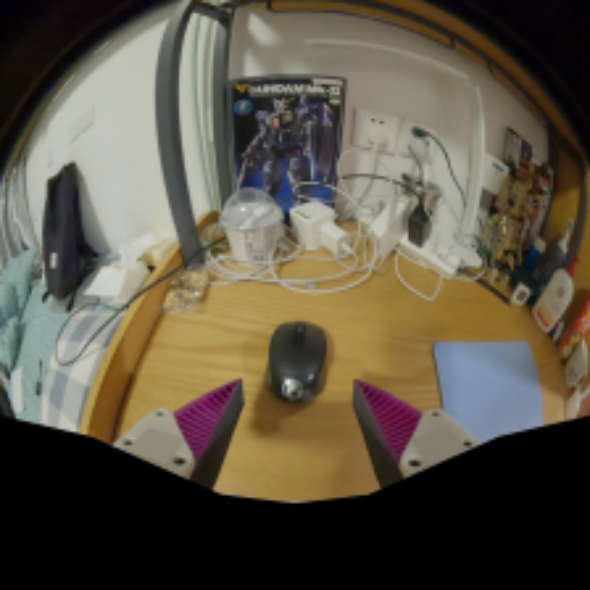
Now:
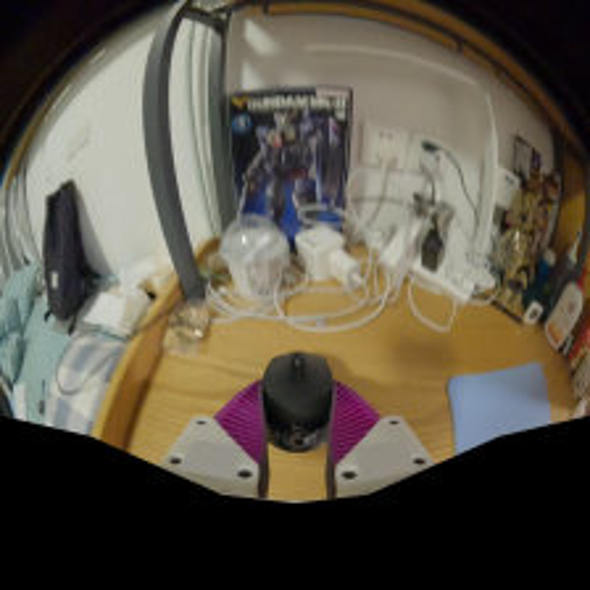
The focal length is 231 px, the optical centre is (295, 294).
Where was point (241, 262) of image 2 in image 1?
[239, 229]
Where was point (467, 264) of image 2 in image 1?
[453, 242]
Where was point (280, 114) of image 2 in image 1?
[279, 100]
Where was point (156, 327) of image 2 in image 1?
[158, 289]
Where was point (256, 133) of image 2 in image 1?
[256, 115]
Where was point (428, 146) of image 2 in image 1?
[417, 132]
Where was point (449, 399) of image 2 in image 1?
[434, 361]
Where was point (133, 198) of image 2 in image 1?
[134, 177]
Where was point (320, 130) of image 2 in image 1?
[315, 114]
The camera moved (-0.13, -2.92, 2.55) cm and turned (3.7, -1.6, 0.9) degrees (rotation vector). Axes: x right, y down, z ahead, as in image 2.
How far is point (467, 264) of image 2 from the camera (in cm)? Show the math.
Same point in image 1: (453, 242)
Lens distortion: too large to triangulate
Depth ≈ 38.1 cm
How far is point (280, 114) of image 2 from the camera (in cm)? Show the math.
Same point in image 1: (279, 100)
Lens distortion: too large to triangulate
Depth ≈ 26.3 cm
